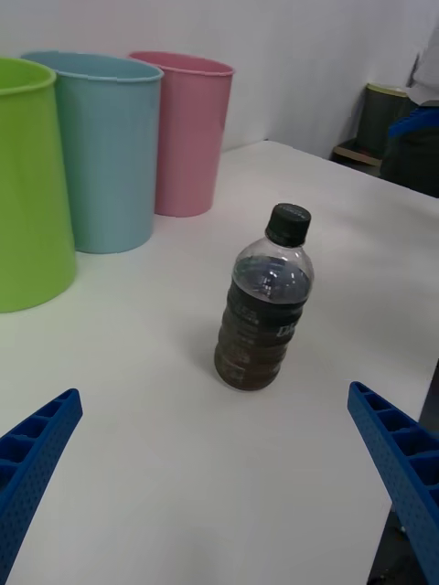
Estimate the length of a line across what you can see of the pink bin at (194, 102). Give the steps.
Physical size ≈ 26.6 cm
Edge pixels: (157, 213), (183, 55)
Size in the image = √((183 - 157)² + (213 - 55)²) = 160 px
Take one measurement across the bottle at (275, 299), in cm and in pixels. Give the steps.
Physical size ≈ 6.1 cm
Edge pixels: (231, 285), (302, 308)
Size in the image = √((302 - 231)² + (308 - 285)²) = 75 px
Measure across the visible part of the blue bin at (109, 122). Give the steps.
Physical size ≈ 26.7 cm
Edge pixels: (81, 251), (93, 54)
Size in the image = √((93 - 81)² + (251 - 54)²) = 197 px
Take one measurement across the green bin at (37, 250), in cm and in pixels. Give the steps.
Physical size ≈ 24.9 cm
Edge pixels: (37, 64), (37, 303)
Size in the image = 303 - 64 = 239 px
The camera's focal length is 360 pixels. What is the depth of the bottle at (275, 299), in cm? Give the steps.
Depth = focal length · physical size / size in the image = 360 · 6.1 / 75 = 29.3 cm
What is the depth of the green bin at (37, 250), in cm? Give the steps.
Depth = focal length · physical size / size in the image = 360 · 24.9 / 239 = 37.5 cm
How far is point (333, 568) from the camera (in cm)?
24.7
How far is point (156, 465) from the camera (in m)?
0.289
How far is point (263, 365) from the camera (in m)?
0.329
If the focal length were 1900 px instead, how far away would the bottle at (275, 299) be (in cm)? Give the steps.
Depth = focal length · physical size / size in the image = 1900 · 6.1 / 75 = 154.5 cm
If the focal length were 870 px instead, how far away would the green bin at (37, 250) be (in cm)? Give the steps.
Depth = focal length · physical size / size in the image = 870 · 24.9 / 239 = 90.6 cm
